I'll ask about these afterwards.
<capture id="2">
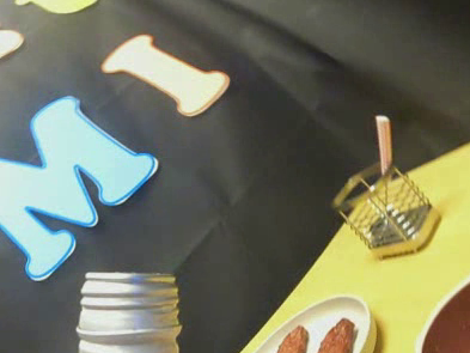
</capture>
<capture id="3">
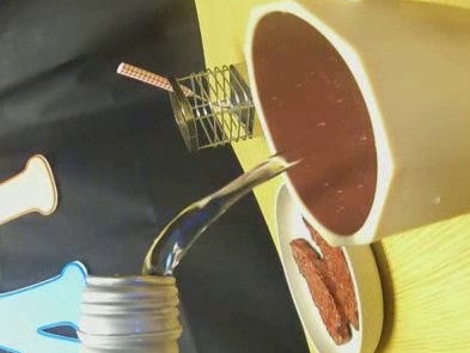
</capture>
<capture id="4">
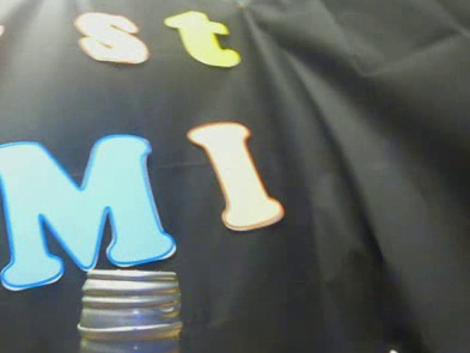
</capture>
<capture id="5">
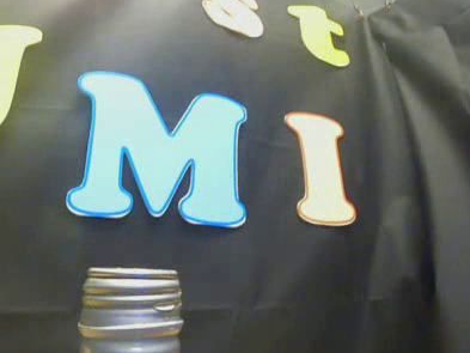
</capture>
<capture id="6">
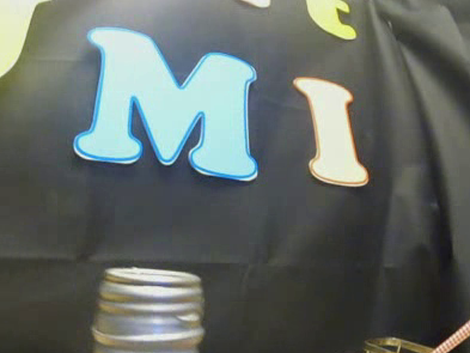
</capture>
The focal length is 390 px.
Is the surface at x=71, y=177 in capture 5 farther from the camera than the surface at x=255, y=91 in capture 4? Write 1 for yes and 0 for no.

0

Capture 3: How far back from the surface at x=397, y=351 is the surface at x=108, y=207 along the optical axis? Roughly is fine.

434 millimetres

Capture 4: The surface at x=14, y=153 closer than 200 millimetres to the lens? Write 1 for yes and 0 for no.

0

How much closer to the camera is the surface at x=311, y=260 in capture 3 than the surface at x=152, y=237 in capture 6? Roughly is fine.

196 millimetres

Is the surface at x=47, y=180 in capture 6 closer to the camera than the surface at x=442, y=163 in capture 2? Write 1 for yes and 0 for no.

1

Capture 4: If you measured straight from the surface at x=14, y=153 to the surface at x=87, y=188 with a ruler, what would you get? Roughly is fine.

147 millimetres

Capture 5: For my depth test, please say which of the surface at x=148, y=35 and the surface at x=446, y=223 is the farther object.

the surface at x=446, y=223

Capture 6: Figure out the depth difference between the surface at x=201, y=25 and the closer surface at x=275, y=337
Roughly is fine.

110 millimetres

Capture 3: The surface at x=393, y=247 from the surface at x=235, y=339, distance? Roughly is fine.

380 millimetres

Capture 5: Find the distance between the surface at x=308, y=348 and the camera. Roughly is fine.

705 millimetres

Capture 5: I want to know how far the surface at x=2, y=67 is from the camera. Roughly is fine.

539 millimetres

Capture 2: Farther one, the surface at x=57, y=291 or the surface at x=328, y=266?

the surface at x=328, y=266

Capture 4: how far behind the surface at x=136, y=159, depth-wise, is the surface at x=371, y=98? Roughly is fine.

252 millimetres

